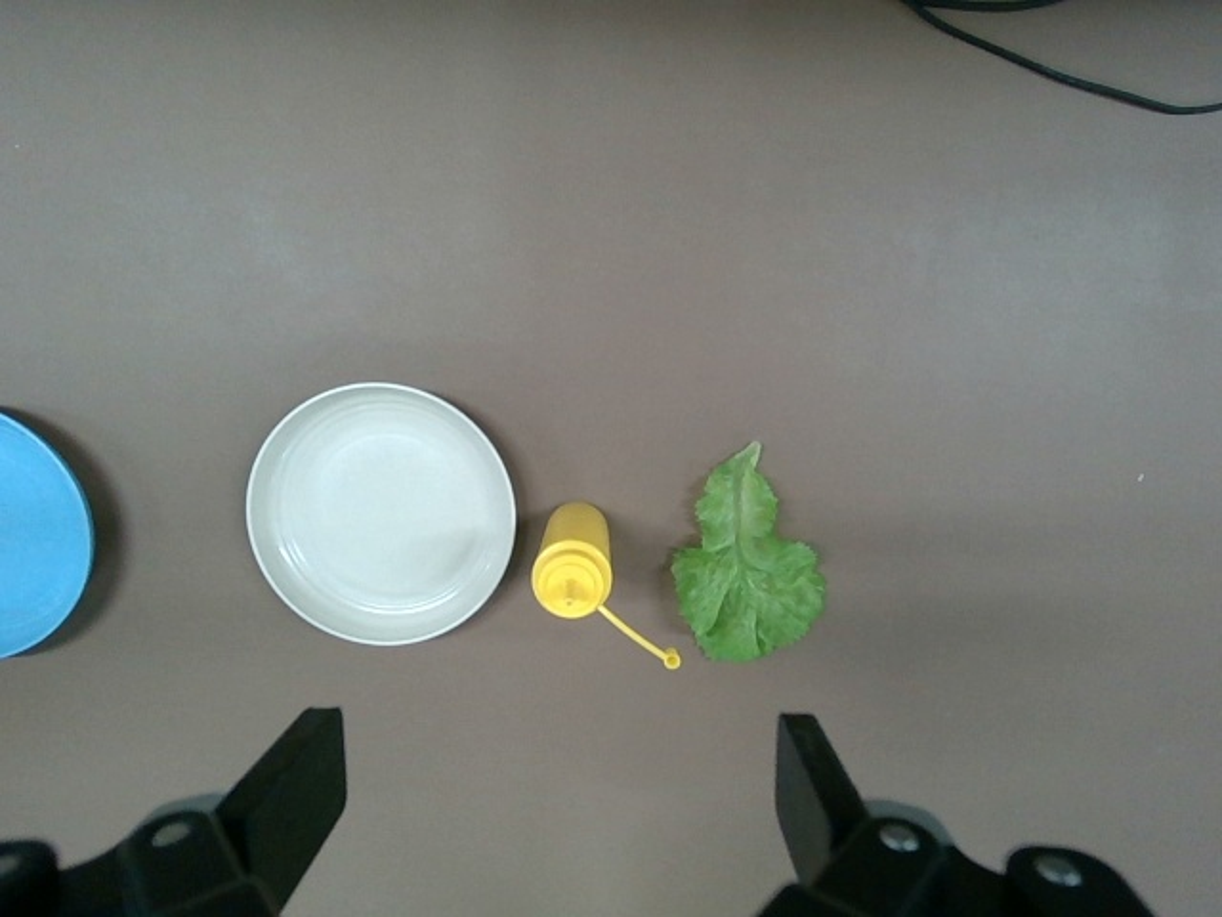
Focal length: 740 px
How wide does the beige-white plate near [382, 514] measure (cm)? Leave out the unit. 19.8
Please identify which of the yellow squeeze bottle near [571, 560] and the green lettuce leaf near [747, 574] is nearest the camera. yellow squeeze bottle
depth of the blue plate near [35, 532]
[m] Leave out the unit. 0.550
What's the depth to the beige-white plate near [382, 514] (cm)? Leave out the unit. 56.3
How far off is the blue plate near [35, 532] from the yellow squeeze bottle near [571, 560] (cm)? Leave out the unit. 42.8
